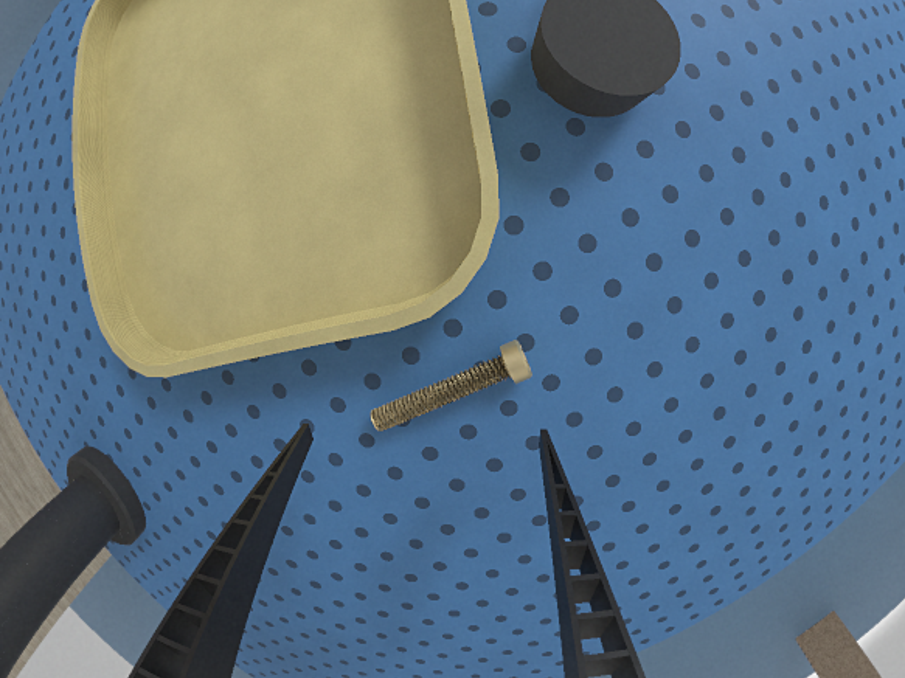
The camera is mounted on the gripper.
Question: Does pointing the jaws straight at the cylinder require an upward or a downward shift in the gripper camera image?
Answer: Up

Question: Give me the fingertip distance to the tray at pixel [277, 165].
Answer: 14.0 cm

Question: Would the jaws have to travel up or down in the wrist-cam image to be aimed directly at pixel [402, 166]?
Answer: Up

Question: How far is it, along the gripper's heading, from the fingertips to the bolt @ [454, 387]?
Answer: 3.8 cm

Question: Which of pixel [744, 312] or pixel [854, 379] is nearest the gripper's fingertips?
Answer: Pixel [744, 312]

